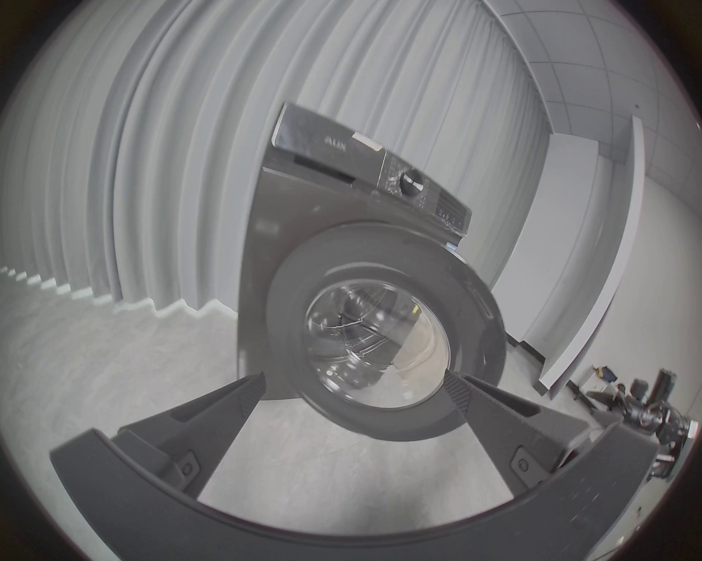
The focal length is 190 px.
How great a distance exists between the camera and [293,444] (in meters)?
0.483

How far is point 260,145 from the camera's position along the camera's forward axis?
1.981 ft

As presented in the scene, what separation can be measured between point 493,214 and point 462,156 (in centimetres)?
75.9

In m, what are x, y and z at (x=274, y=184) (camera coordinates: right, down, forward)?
(-0.131, -0.166, 0.294)

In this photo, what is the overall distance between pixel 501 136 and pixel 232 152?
6.255 ft

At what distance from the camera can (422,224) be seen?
458 mm

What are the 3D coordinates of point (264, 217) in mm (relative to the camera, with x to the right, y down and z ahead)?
(-155, -113, 317)

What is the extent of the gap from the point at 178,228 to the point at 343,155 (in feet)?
2.625

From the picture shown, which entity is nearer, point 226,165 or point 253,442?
point 253,442

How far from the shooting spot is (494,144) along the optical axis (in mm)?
1071

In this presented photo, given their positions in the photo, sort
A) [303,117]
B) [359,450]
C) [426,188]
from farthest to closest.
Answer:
[359,450] > [426,188] > [303,117]

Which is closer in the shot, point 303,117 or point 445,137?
point 303,117

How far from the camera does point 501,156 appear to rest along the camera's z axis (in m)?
1.157

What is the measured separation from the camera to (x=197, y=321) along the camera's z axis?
0.767 metres

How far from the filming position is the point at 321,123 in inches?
10.63

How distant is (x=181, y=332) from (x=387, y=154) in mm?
1026

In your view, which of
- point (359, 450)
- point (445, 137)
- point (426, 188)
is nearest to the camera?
point (426, 188)

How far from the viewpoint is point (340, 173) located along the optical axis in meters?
0.322

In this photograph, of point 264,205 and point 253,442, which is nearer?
point 264,205

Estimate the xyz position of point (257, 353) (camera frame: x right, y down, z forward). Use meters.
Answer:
(-0.248, 0.197, 0.457)

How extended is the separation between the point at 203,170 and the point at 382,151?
2.243 feet

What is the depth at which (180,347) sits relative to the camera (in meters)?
0.601

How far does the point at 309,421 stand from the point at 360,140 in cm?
83.9
